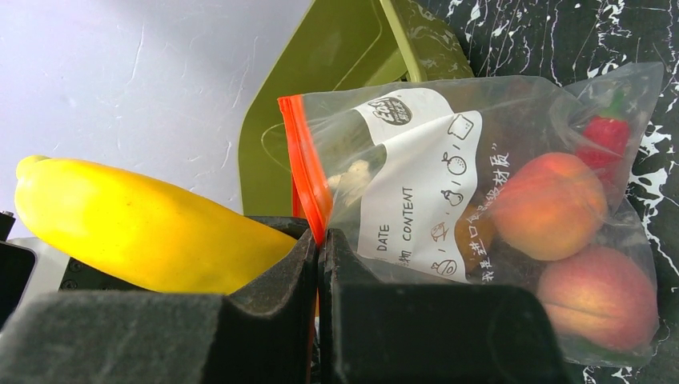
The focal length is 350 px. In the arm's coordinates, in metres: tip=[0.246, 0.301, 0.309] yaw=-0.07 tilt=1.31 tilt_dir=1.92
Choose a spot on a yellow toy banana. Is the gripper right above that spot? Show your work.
Yellow toy banana: at (140, 228)
Where the gripper would land: (320, 235)
Gap right in the picture ~ 0.002 m
Gap up in the picture ~ -0.001 m
Picture right, in the arm's axes = (cos(yaw), sin(yaw)) = (cos(-0.07), sin(-0.07)) = (0.998, -0.070)
Picture up, in the arm's axes = (-sin(yaw), cos(yaw)) = (0.070, 0.998)
Move = gap right * picture right + gap up * picture up = 0.002 * (0.998, -0.070) + (-0.001) * (0.070, 0.998) = (0.002, -0.001) m
New position = tip + move = (0.246, 0.301) + (0.002, -0.001) = (0.248, 0.300) m
Length of the move = sqrt(0.002**2 + (-0.001)**2) = 0.002 m
Lined up (within 0.02 m)? 0.002 < 0.02, so yes
